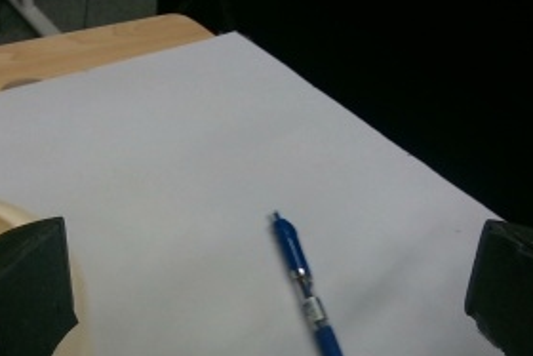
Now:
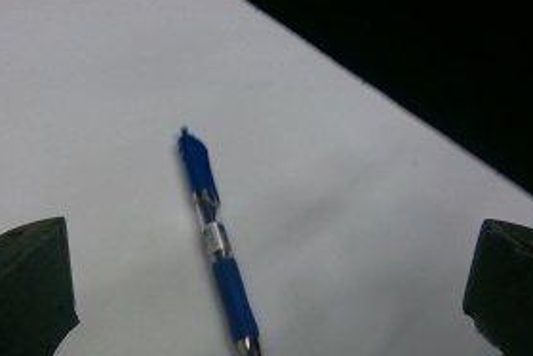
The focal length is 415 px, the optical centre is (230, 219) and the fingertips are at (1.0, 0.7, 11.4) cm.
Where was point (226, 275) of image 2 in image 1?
[326, 340]
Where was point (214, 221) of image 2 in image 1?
[312, 296]
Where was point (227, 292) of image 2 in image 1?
[328, 354]
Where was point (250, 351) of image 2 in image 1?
out of view
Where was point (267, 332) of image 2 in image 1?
out of view
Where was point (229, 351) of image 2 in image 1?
out of view
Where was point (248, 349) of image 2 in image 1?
out of view
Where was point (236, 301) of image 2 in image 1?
out of view
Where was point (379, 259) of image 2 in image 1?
[439, 320]
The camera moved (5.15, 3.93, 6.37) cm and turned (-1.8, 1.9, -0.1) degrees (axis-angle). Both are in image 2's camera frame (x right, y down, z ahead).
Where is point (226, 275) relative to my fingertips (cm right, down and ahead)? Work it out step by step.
In image 1: (326, 340)
Lens distortion: small
Corrected for the turn = (326, 340) rotated by (1.8, -1.9, 0.1) degrees = (311, 325)
Parallax in x = 311 - 226 = 85 px
Pixels from centre = 311 - 230 = 81 px
Depth = (focal length · move right - pixels from centre · move ahead) / parallax = (415 · 5.15 - 81 · 6.37) / 85 = (2137.25 - 515.97) / 85 = 1621.28 / 85 = 19.1 cm
Right of the camera = (x - centre x) · depth / focal length = (226 - 230) · 19.1 / 415 = -0.2 cm
Down from the camera = (y - centre y) · depth / focal length = (275 - 219) · 19.1 / 415 = 2.6 cm
Offset = (right, down, depth) - fingertips = (-0.2, 2.6, 19.1) - (1.0, 0.7, 11.4) = (-1.2, 1.9, 7.7) cm
Between the fingers? no
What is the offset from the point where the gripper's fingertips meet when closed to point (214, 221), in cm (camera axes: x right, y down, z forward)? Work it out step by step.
In image 1: (312, 296)
Lens distortion: small
Corrected for the turn = (312, 296) rotated by (1.8, -1.9, 0.1) degrees = (297, 282)
Parallax in x = 297 - 214 = 83 px
Pixels from centre = 297 - 230 = 67 px
Depth = (focal length · move right - pixels from centre · move ahead) / parallax = (415 · 5.15 - 67 · 6.37) / 83 = (2137.25 - 426.79) / 83 = 1710.46 / 83 = 20.6 cm
Right of the camera = (x - centre x) · depth / focal length = (214 - 230) · 20.6 / 415 = -0.8 cm
Down from the camera = (y - centre y) · depth / focal length = (221 - 219) · 20.6 / 415 = 0.1 cm
Offset = (right, down, depth) - fingertips = (-0.8, 0.1, 20.6) - (1.0, 0.7, 11.4) = (-1.8, -0.6, 9.2) cm
Between the fingers? no
